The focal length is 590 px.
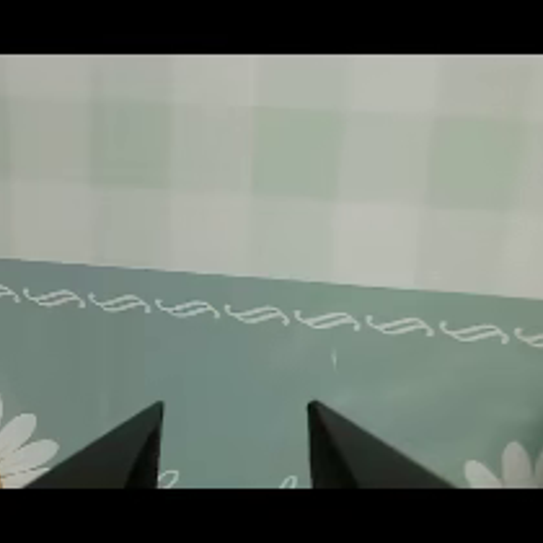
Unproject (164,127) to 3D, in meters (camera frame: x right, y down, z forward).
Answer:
(-0.053, -0.070, 0.291)

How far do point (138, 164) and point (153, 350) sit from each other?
0.10 meters

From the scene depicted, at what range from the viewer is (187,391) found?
32.1cm

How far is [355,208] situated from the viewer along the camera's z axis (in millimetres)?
296

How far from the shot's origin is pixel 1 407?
329 mm

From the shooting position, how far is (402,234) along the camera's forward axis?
0.30m

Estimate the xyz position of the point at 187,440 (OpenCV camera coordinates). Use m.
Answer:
(-0.047, 0.095, 0.327)

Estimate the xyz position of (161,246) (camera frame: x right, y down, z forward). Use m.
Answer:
(-0.057, -0.013, 0.304)

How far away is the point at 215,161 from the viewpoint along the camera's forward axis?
0.964 feet

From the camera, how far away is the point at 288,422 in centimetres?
32.1

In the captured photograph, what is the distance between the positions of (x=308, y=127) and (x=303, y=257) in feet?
0.21

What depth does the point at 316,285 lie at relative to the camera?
1.003 ft

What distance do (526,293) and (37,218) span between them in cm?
25.0

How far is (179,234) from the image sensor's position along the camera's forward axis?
0.992 ft

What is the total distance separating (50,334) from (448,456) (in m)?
0.23

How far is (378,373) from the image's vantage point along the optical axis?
0.31m

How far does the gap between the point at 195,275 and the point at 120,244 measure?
0.138ft

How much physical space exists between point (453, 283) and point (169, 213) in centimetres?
14.7
